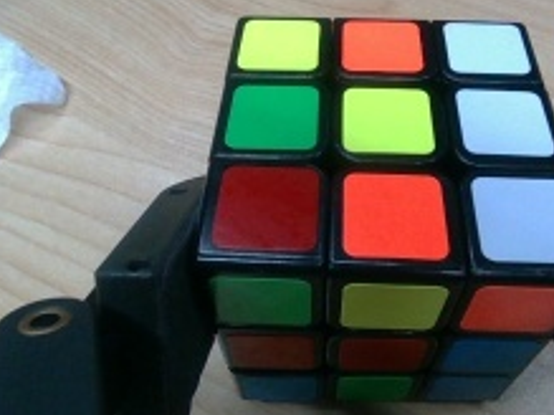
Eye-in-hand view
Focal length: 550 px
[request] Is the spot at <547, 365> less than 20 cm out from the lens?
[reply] yes
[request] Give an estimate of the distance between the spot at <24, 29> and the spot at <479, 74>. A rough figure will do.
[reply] About 17 cm, straight-line.
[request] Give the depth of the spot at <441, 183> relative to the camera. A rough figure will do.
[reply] The spot at <441, 183> sits about 7 cm away.
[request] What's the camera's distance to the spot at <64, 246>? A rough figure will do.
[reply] Estimated at 15 cm.
